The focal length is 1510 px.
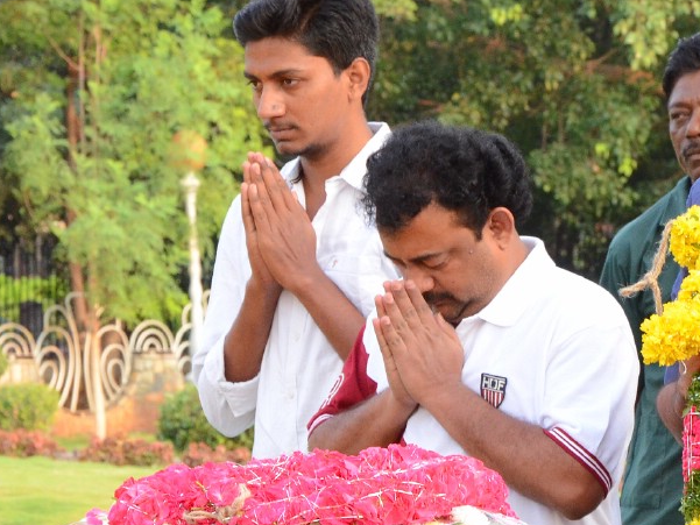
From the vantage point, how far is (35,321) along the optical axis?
18.9 meters

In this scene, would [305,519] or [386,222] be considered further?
[386,222]

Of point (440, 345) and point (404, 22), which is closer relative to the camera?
point (440, 345)

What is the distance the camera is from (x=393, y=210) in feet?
10.8

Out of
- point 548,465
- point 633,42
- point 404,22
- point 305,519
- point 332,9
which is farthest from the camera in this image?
point 404,22

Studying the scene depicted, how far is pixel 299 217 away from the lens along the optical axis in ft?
12.6

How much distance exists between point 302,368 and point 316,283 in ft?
0.82

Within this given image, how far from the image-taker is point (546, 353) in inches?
129

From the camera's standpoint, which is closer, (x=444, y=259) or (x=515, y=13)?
(x=444, y=259)

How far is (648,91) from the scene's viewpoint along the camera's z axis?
17124 millimetres

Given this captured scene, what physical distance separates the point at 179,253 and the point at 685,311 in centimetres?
1560

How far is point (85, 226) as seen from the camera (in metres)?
17.0

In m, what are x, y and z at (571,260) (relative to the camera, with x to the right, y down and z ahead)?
(2.82, -0.03, 19.15)

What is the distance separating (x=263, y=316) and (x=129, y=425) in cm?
1399

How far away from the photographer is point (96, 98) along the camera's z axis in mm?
17540

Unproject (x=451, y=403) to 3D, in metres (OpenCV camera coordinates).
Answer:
(0.22, 0.30, 3.20)

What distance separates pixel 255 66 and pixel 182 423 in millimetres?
10532

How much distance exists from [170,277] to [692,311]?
15.7 metres

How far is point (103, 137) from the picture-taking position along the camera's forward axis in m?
18.0

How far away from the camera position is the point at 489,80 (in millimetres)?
17072

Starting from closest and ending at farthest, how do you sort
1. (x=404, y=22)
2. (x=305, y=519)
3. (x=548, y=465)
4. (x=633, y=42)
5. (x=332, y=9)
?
(x=305, y=519) → (x=548, y=465) → (x=332, y=9) → (x=633, y=42) → (x=404, y=22)

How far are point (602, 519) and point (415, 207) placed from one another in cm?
80

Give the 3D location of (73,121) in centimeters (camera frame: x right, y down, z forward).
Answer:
(-325, -166, 1811)
